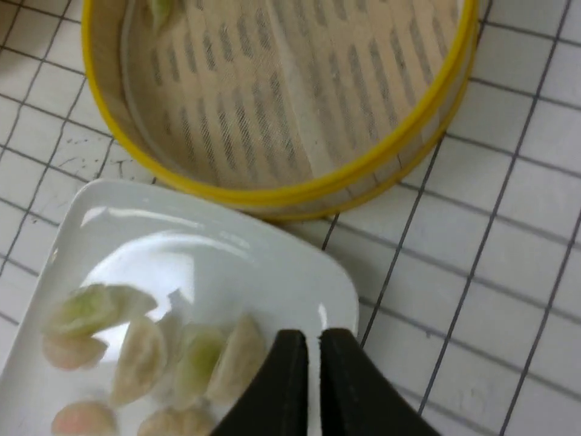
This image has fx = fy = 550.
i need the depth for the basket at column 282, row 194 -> 31.0 centimeters
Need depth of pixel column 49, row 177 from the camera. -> 43.9 centimeters
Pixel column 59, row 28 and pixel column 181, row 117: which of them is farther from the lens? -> pixel column 59, row 28
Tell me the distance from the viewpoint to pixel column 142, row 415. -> 37.4 centimeters
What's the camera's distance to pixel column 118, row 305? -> 38.5 centimeters
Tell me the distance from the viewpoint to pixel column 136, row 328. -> 37.1 centimeters
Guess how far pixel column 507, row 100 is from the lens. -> 35.4 centimeters
